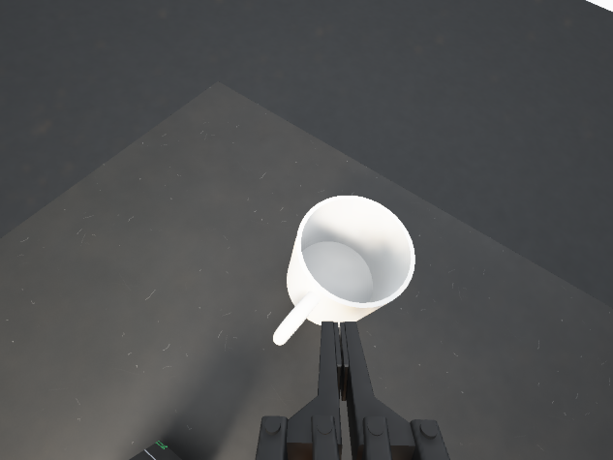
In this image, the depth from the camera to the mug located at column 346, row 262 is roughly 27 centimeters.
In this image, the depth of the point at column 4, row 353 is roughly 21 centimeters.
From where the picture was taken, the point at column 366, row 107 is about 165 centimeters away.
